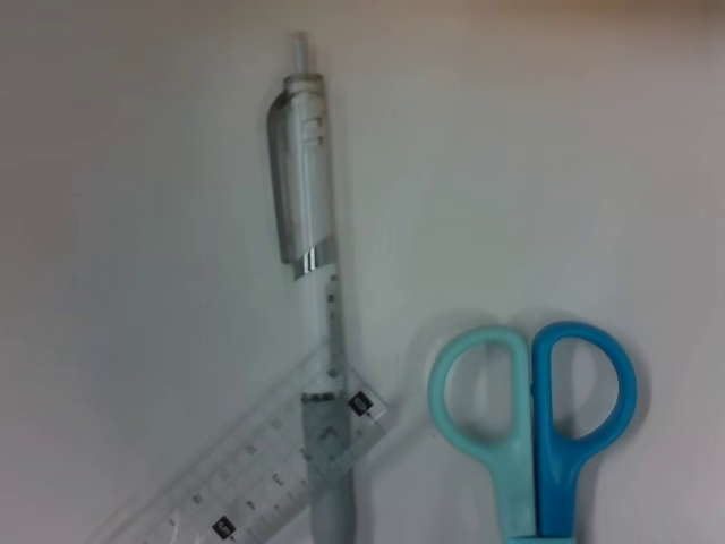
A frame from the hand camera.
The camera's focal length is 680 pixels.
point (514, 275) camera distance (centimeters): 18.2
range point (441, 205) to point (327, 200) (centimeters): 3.1
estimated depth of point (566, 133) (centimeters): 18.2
camera depth of point (287, 107) (centimeters): 18.7
distance camera to point (342, 62) (centimeters): 18.6
point (566, 133) to point (514, 275) straight line (centimeters): 4.0
depth of point (327, 200) (centimeters): 18.6
